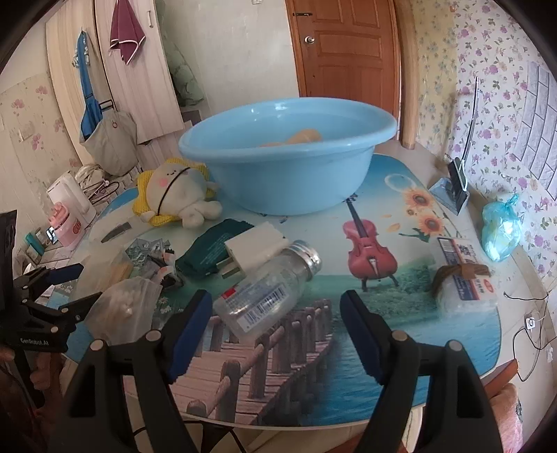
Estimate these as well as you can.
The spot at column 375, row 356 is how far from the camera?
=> about 6.4 cm
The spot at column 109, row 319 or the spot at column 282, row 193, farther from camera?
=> the spot at column 282, row 193
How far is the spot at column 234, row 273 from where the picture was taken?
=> about 18.2 cm
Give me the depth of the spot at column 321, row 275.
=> about 17.2 cm
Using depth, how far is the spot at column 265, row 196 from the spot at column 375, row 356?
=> about 16.2 cm
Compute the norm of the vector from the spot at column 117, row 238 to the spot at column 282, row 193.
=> about 23.1 cm
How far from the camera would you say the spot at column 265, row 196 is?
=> about 19.6 cm
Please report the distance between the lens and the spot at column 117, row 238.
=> about 23.4 cm
